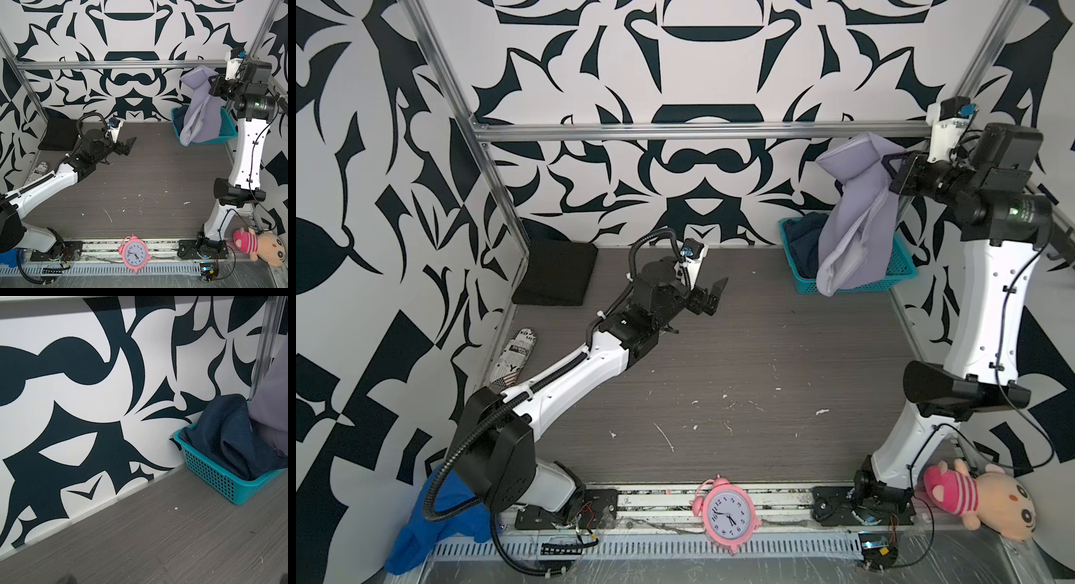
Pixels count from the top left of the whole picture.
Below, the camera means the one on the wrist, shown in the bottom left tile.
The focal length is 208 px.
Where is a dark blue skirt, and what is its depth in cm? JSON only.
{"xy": [230, 439], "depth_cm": 38.9}
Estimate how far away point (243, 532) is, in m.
0.46
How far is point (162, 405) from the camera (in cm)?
53.7
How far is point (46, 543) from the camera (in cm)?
44.7
